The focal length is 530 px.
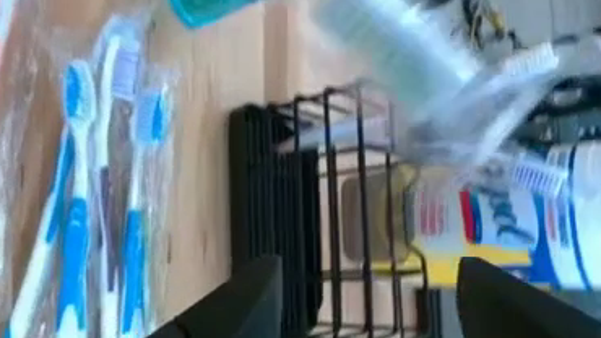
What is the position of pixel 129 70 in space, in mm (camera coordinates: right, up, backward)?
(-84, 48, -265)

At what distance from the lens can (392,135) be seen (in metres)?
0.297

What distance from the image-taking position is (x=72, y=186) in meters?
0.250

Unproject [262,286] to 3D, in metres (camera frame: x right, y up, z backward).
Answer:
(-0.006, -0.020, -0.088)

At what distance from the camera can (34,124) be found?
0.251 metres

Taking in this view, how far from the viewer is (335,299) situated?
1.216 feet

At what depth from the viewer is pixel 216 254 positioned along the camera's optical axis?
33.1 centimetres

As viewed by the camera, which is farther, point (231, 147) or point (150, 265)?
point (231, 147)

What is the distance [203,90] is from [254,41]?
67 mm

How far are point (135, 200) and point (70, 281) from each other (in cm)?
5.1

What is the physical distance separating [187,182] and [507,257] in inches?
9.03

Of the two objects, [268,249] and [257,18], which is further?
[257,18]

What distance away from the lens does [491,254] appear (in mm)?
378

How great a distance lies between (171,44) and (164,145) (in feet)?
0.247

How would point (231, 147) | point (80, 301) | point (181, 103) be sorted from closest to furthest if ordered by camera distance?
1. point (80, 301)
2. point (181, 103)
3. point (231, 147)

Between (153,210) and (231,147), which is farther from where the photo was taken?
(231,147)

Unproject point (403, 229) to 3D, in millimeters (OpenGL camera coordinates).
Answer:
(67, -40, -342)

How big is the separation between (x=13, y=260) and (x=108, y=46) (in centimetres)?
10.9

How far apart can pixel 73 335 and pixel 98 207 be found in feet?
0.196

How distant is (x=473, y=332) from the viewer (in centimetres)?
9.3

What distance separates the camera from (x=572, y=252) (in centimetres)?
34.4

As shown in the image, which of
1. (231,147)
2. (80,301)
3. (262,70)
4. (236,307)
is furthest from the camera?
(262,70)

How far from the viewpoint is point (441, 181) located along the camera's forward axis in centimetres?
40.5
